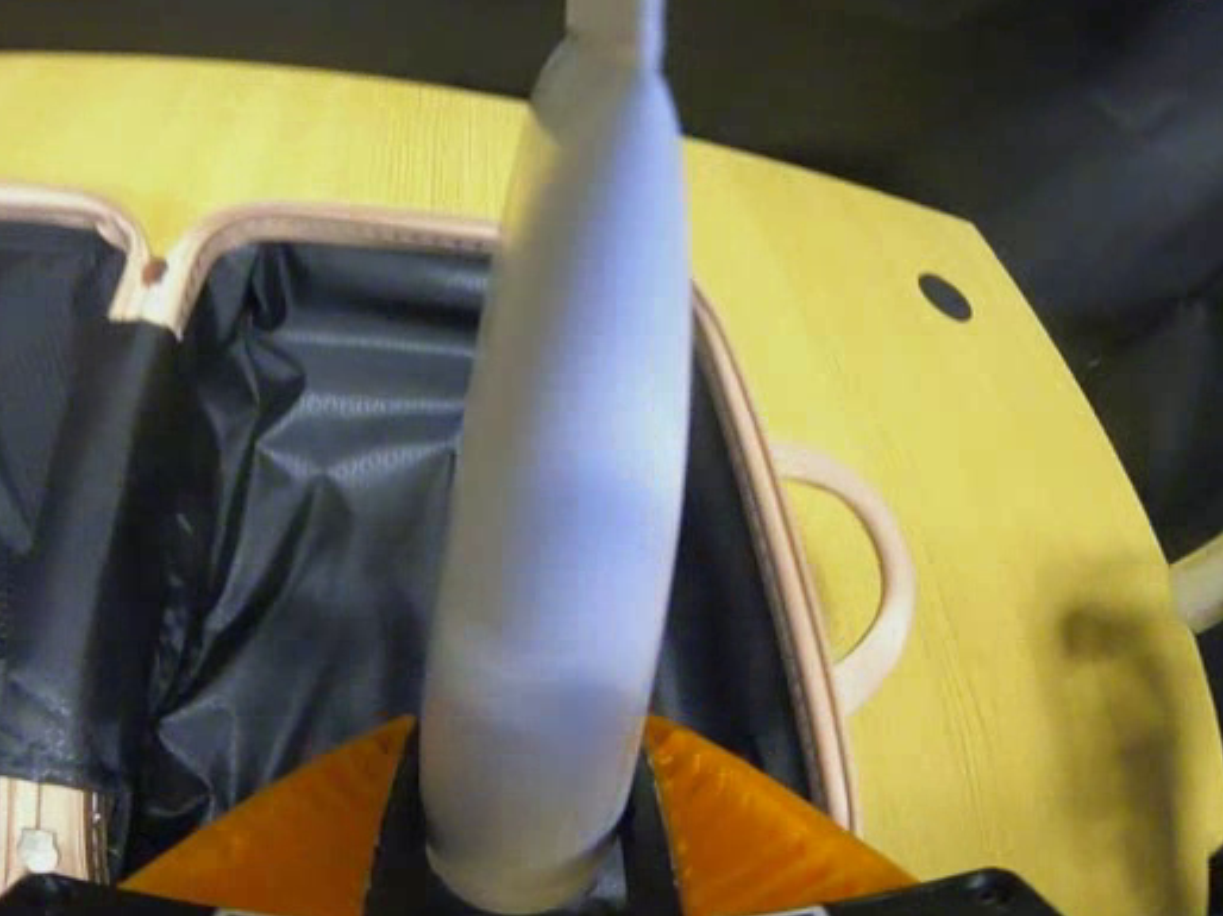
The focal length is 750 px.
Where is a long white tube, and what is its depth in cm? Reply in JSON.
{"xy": [576, 465], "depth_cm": 8.9}
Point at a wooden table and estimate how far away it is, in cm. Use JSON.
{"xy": [1064, 679], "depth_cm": 32.3}
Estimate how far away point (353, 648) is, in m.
0.228
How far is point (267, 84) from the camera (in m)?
0.443
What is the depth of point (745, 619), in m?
0.233
